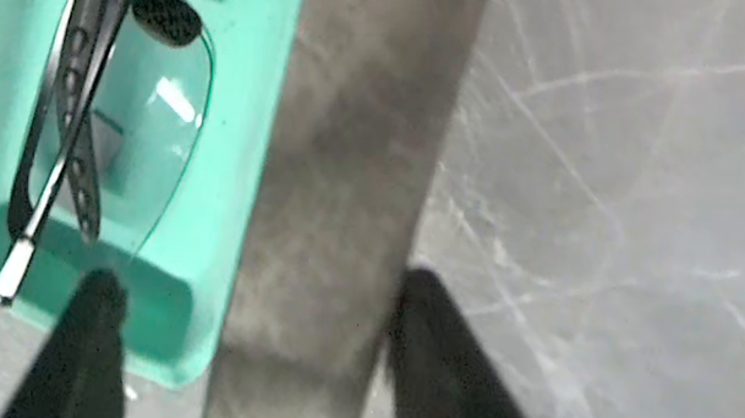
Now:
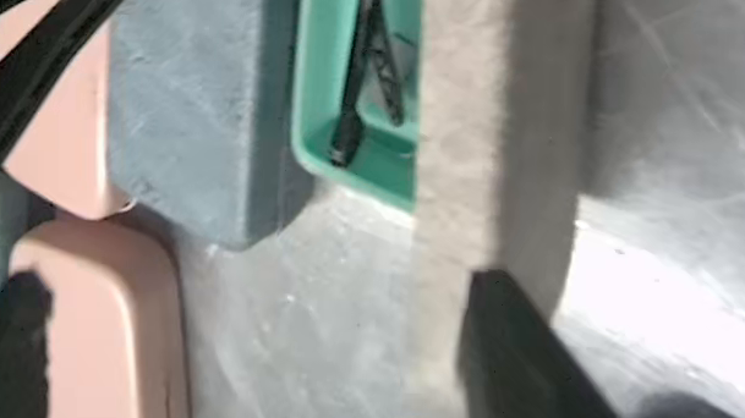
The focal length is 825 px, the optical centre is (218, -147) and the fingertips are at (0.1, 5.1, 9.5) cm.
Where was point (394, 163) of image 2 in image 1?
[76, 277]
